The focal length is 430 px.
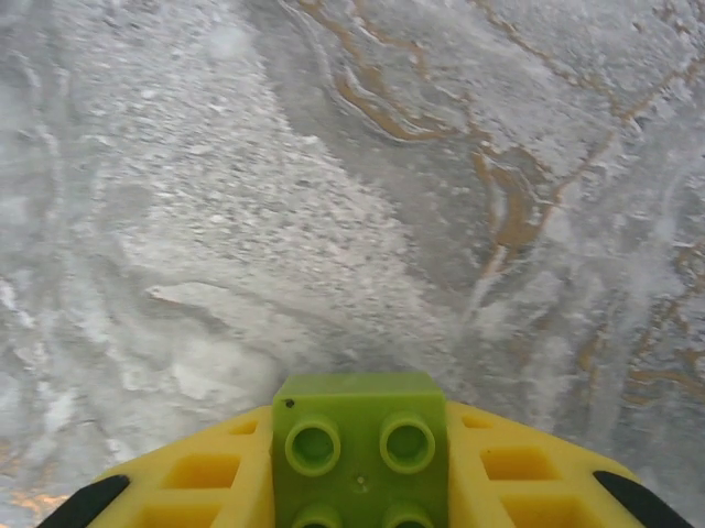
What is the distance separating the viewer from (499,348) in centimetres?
10.6

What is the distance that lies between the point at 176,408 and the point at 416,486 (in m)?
0.057

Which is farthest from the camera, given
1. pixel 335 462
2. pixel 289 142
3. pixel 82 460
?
pixel 289 142

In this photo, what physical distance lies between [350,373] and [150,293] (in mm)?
53

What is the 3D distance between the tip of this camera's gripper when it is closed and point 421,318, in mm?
30

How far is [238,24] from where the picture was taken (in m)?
0.125

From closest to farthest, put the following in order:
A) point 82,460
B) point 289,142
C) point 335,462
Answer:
1. point 335,462
2. point 82,460
3. point 289,142

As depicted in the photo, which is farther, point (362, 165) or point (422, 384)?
point (362, 165)

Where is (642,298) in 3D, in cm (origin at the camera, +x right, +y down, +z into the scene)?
(7.5, 0.9, 11.1)

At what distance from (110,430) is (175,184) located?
0.062 metres

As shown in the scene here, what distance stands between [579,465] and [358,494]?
0.037 m

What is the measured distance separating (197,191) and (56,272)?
0.129ft

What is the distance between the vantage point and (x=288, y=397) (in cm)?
8.1

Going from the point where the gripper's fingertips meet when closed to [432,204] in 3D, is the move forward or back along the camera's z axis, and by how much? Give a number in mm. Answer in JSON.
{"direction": "forward", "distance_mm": 21}

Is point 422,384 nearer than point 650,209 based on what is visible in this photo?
Yes

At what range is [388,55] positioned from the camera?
12.5cm

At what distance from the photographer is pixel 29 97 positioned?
0.381ft

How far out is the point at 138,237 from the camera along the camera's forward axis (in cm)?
10.8

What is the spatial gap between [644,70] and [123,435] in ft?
0.569

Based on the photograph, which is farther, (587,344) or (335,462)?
(587,344)

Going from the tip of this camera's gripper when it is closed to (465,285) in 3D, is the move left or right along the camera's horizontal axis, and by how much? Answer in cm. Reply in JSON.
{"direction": "right", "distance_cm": 2.7}

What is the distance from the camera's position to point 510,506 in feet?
0.193

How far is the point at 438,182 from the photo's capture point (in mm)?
116

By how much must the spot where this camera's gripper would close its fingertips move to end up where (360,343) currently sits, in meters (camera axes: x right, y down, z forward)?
(0.001, -0.016, 0.012)

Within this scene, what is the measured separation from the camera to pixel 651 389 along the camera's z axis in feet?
0.346

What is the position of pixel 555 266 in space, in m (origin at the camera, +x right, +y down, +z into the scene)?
(0.053, 0.001, 0.112)

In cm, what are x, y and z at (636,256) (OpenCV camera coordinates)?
(7.5, -0.2, 11.4)
